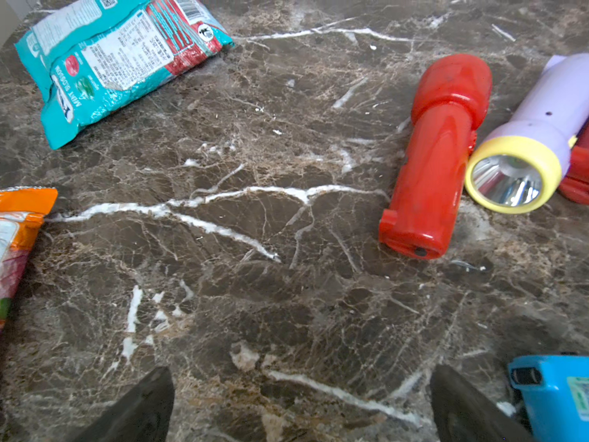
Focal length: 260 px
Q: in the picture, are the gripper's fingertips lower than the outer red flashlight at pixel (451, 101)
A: Yes.
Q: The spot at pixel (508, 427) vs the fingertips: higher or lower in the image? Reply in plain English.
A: In the image, the spot at pixel (508, 427) appears lower than the fingertips.
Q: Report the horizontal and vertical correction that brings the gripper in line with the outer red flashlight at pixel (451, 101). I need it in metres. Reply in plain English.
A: Correction is 0.093 meters to the right and 0.083 meters up.
